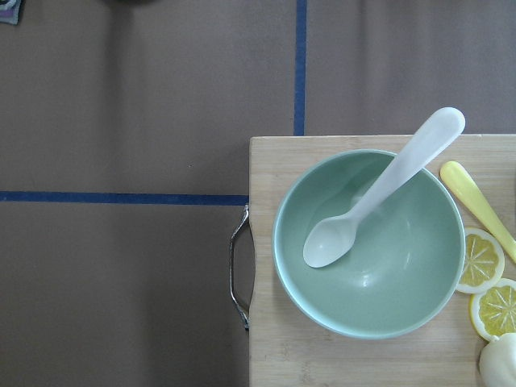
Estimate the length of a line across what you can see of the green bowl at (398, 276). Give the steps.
Actual span ≈ 13.4 cm
Edges: (368, 150), (368, 338)
Apparent span = 338 − 150 = 188 px
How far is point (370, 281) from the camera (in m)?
0.311
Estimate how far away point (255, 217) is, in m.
0.343
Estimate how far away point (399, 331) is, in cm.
26.1
